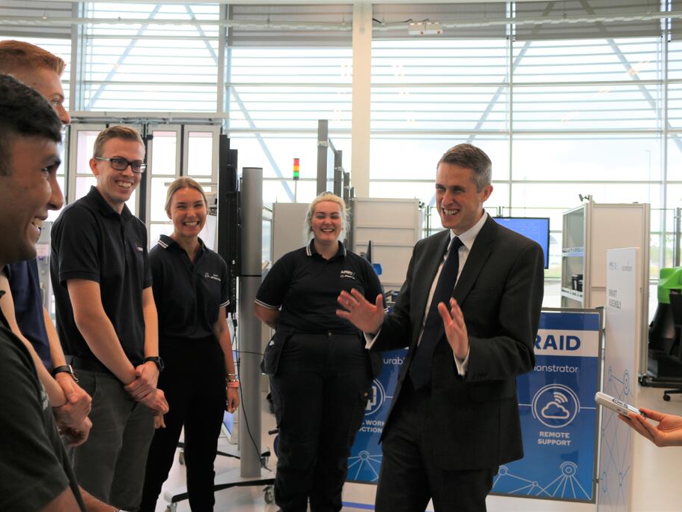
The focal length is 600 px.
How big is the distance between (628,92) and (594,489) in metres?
9.18

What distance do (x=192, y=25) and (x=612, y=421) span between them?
33.1 ft

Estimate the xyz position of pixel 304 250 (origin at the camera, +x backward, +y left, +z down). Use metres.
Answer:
(-3.26, 0.20, -0.03)

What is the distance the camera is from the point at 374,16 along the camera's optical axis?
1084cm

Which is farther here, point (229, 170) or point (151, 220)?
point (151, 220)

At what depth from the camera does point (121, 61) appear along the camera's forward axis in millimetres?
10988

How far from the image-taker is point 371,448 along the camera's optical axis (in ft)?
11.4

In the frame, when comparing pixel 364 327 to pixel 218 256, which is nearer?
pixel 364 327

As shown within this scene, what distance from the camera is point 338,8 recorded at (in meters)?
10.9

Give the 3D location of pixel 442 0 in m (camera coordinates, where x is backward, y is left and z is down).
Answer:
(-10.36, -1.75, -4.42)

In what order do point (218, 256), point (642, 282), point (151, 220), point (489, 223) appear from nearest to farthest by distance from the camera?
1. point (489, 223)
2. point (218, 256)
3. point (642, 282)
4. point (151, 220)

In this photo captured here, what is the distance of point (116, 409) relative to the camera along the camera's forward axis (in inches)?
80.4

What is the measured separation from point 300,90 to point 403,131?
2.06 m

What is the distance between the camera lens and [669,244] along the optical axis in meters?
10.5

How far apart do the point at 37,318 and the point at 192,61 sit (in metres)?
10.3

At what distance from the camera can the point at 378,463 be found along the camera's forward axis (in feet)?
11.4

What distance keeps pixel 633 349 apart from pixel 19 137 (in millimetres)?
2897

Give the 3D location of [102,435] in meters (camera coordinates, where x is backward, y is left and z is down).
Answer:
(-1.98, 0.80, 0.60)

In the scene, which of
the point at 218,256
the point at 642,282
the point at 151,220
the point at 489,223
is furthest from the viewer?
the point at 151,220

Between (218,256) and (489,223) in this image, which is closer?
(489,223)

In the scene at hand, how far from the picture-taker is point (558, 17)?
35.0ft

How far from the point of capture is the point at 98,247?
2.06m

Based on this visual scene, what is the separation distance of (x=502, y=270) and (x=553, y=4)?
10566 mm
